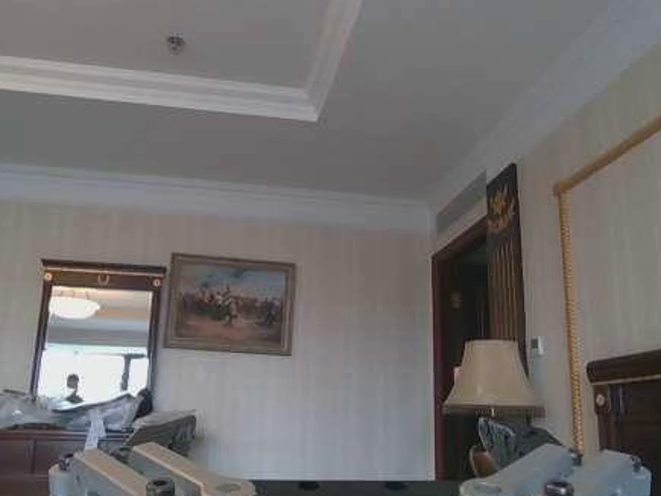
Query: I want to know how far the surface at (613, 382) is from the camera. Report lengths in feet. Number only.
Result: 7.0
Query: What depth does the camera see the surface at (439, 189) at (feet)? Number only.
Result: 13.2
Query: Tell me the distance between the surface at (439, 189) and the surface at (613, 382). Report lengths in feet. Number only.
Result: 6.9
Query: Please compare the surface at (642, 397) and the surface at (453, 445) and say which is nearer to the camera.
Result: surface at (642, 397)
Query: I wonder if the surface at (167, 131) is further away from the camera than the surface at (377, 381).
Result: no
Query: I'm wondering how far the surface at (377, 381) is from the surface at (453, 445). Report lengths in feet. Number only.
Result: 2.0
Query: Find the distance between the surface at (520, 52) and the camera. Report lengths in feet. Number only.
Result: 8.7
